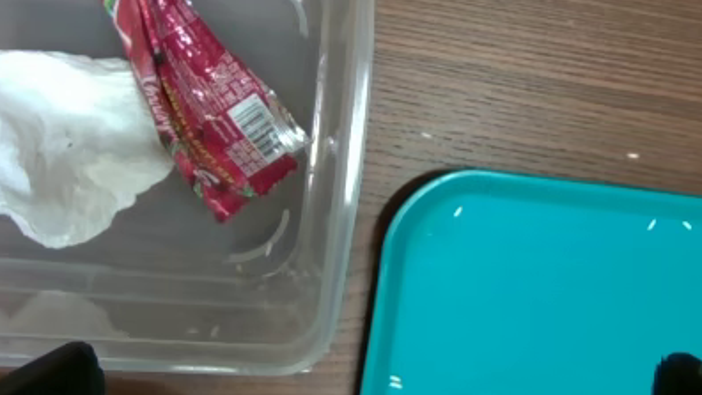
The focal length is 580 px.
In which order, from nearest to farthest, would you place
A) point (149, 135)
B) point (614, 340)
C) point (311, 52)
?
point (149, 135) < point (311, 52) < point (614, 340)

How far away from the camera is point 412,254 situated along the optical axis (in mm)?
310

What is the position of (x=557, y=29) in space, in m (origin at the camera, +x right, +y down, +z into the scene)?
(0.114, -0.093, 0.307)

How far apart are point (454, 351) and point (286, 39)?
18.9 cm

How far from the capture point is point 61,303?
300 mm

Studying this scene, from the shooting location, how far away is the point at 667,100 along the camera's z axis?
31.6cm

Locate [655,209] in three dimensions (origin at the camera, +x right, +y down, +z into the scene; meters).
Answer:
(0.170, 0.007, 0.313)

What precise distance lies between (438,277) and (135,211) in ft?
0.528

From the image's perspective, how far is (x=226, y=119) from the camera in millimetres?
281

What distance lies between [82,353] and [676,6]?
13.42 inches

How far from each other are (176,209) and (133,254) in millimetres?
31

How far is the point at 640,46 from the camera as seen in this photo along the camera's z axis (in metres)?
0.312

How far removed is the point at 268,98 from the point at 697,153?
0.800 feet

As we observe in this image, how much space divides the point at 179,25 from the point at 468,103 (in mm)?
151

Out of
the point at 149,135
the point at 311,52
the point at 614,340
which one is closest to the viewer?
the point at 149,135

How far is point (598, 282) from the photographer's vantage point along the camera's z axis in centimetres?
31.9

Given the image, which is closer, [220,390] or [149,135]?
[149,135]

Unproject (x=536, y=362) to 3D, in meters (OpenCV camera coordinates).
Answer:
(0.104, 0.092, 0.321)

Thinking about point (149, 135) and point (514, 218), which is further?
point (514, 218)

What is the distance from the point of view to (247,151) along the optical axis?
28.3cm

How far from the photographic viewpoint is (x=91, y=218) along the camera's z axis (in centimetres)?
28.0

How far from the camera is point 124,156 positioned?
27.6 centimetres
